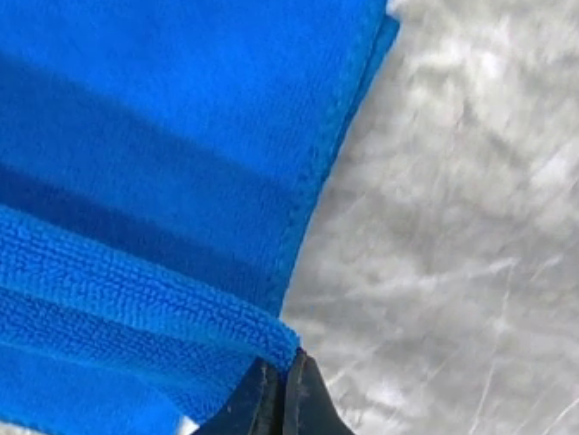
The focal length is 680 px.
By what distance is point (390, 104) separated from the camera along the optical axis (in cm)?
19.4

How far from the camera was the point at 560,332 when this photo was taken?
0.219 m

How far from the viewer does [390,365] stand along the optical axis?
21.5 cm

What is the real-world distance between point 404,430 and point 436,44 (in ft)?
0.404

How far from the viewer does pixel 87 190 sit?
7.06 inches

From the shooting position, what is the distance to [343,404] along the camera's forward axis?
0.217 metres

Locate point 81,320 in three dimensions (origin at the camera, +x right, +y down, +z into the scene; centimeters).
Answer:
(-4.8, 2.4, 15.5)

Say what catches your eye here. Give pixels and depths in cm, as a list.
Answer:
- towel [40,171]: 17.7 cm

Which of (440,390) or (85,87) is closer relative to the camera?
(85,87)

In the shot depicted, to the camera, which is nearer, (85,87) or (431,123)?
(85,87)

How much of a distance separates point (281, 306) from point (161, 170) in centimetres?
5.5

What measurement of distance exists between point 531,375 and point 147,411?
0.126 meters

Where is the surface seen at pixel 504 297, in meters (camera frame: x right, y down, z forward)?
(0.069, 0.026, 0.213)

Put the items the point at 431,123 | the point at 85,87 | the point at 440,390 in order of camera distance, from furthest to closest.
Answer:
the point at 440,390 > the point at 431,123 > the point at 85,87

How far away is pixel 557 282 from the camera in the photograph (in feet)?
0.702

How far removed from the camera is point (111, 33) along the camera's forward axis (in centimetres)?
17.5

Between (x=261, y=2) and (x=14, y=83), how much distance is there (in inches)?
2.53

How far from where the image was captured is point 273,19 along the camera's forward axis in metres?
0.178
